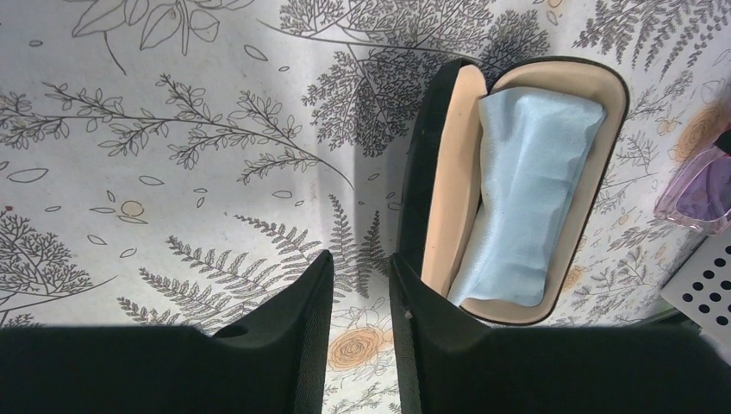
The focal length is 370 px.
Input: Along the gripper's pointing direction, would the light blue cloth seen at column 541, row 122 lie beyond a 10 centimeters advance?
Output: no
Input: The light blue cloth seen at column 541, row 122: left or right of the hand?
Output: right
